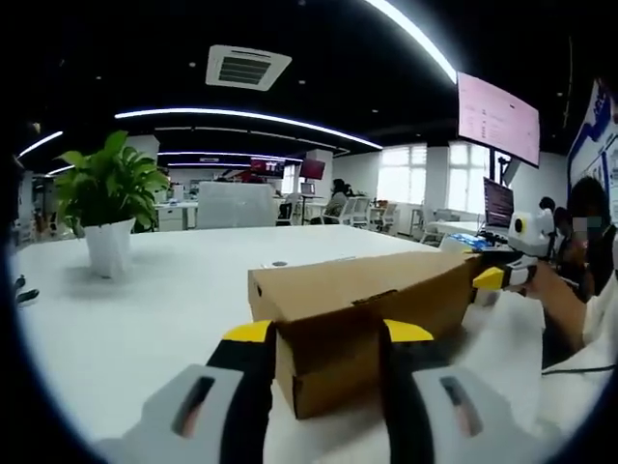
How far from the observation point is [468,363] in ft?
0.576

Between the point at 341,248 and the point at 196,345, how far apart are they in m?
0.592

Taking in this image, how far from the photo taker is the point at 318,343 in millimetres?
103

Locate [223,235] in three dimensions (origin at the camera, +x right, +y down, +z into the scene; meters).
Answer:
(-0.436, 0.002, 0.812)

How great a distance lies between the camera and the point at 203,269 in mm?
435

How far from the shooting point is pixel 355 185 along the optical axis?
5722mm

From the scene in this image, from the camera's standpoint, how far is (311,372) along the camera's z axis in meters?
0.108

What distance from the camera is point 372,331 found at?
0.124m

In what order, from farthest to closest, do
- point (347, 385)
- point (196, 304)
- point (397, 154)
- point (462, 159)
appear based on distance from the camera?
point (397, 154), point (462, 159), point (196, 304), point (347, 385)

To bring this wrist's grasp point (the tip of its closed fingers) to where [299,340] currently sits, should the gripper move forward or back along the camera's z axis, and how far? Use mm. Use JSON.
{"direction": "back", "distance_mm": 26}

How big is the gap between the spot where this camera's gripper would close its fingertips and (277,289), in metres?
0.035

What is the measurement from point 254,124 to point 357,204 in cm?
300.9

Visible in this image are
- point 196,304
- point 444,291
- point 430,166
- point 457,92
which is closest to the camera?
point 444,291

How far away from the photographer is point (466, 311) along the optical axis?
0.304 metres

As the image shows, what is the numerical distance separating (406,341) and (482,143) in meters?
1.031

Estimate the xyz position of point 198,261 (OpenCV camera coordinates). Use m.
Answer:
(-0.343, 0.073, 0.480)

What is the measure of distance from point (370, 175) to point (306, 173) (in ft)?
8.080

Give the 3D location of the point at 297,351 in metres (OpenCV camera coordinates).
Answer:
(-0.014, 0.064, 0.099)

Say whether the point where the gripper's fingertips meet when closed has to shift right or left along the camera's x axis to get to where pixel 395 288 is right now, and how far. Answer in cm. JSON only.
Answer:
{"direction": "right", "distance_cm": 5.4}

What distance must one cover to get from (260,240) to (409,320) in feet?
2.320

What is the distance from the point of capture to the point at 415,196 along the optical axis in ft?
15.084

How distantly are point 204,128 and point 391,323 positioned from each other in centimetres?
528.4

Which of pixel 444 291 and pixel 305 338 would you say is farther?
pixel 444 291

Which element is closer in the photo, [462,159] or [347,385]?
[347,385]

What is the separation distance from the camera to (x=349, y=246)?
793mm

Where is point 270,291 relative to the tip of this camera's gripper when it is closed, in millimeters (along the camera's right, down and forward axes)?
(-34, -12, 9)

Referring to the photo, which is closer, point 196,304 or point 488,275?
point 488,275
